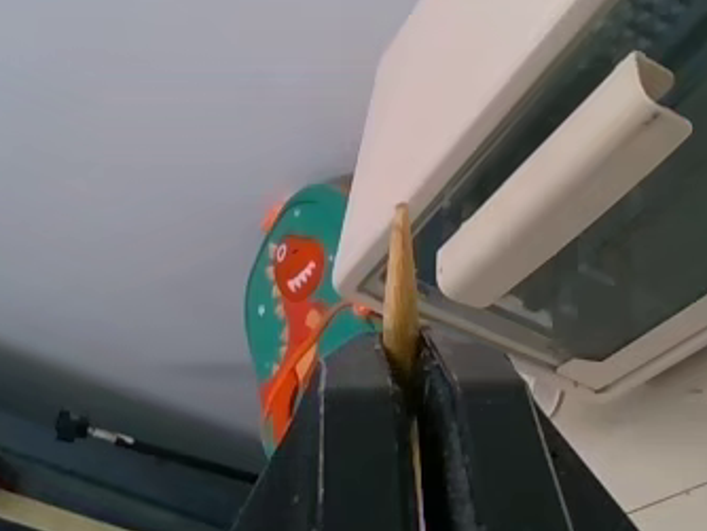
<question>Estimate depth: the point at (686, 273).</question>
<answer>38.9 cm or so.</answer>
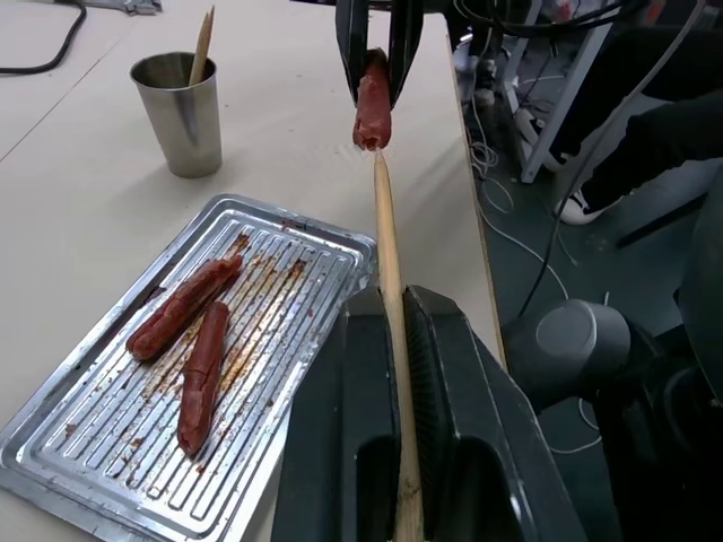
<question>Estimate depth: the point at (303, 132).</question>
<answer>43.6 cm or so.</answer>
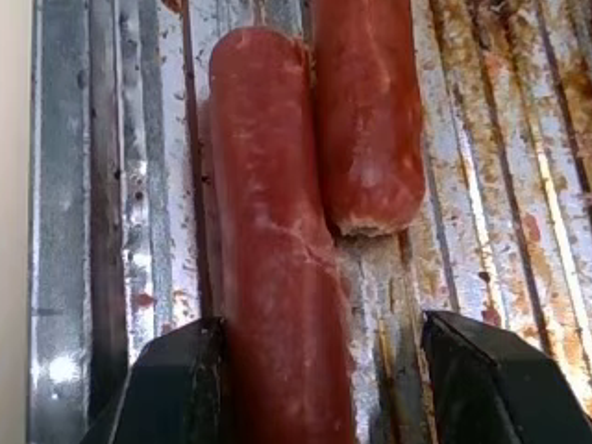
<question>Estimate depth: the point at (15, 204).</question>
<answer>11.6 cm or so.</answer>
